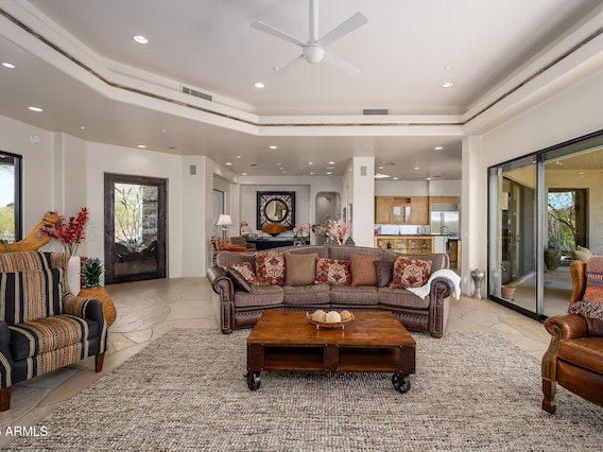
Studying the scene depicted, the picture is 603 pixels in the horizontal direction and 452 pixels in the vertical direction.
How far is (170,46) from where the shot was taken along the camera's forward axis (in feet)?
12.5

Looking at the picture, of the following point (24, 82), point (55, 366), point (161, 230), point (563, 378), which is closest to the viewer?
point (563, 378)

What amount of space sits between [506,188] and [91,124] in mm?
6968

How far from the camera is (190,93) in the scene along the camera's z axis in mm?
4981

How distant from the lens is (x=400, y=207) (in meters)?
11.4

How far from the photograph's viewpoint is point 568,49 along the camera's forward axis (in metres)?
3.23

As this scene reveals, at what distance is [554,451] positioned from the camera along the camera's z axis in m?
1.79

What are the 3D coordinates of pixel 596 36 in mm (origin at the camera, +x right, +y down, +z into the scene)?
(2761, -1774, 2925)

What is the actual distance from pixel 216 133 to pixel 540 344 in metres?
5.60

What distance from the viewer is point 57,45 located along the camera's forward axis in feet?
11.2

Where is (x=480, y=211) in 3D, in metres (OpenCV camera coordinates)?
(3.27, -0.26, 5.76)

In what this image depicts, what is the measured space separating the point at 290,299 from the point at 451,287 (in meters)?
1.92

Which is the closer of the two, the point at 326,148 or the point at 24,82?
the point at 24,82

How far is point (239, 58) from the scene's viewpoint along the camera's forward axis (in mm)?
4073

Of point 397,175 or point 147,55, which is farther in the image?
point 397,175

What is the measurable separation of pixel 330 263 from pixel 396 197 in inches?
303

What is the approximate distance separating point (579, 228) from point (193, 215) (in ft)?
23.5

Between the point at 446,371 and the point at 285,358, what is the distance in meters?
1.42

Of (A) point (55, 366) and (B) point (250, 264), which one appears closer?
(A) point (55, 366)

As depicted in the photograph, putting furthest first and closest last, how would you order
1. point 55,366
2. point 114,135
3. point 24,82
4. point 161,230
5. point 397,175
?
point 397,175, point 161,230, point 114,135, point 24,82, point 55,366

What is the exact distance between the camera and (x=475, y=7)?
2989mm

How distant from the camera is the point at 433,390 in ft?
8.06

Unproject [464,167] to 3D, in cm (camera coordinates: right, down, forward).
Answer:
(306, -111, 594)
